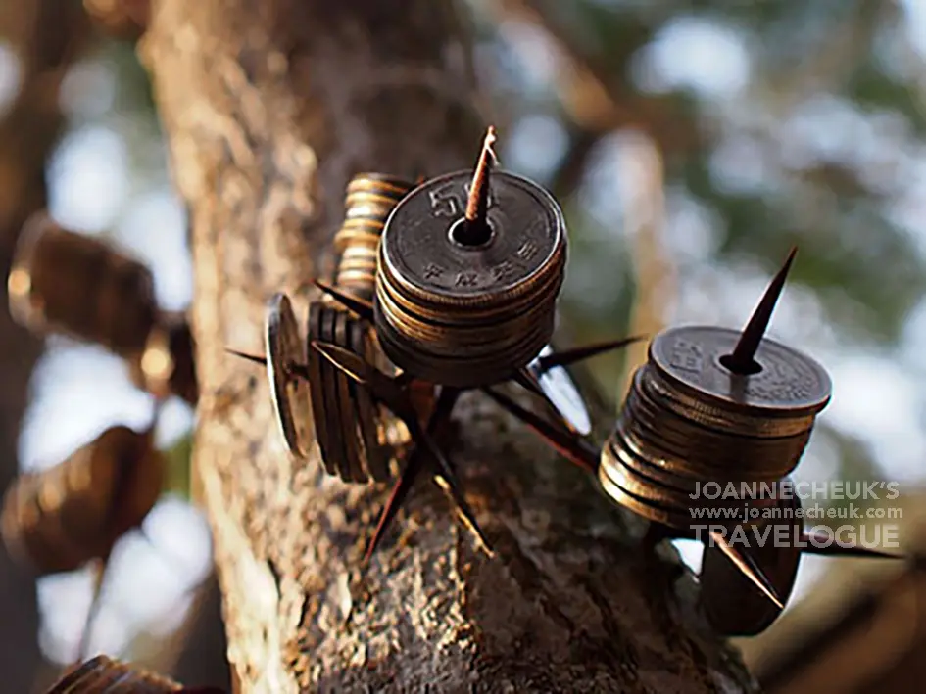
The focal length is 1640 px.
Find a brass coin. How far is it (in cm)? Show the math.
Position in the image: (730, 389)
Opposite edges: (650, 349), (830, 394)
Size in pixels = √((830 - 650)² + (394 - 349)²) = 186 px
Physical size ≈ 2.1 cm
Distance from the camera = focal length · physical size / size in pixels = 1640 · 2.1 / 186 = 18.5 cm
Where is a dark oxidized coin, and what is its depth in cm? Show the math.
Position in the image: (463, 263)
Opposite edges: (381, 254), (563, 228)
Size in pixels = √((563 - 381)² + (254 - 228)²) = 184 px
Physical size ≈ 2.1 cm
Distance from the camera = focal length · physical size / size in pixels = 1640 · 2.1 / 184 = 18.7 cm
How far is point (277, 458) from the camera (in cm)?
23.0
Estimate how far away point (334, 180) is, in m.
0.27
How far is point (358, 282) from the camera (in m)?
0.21
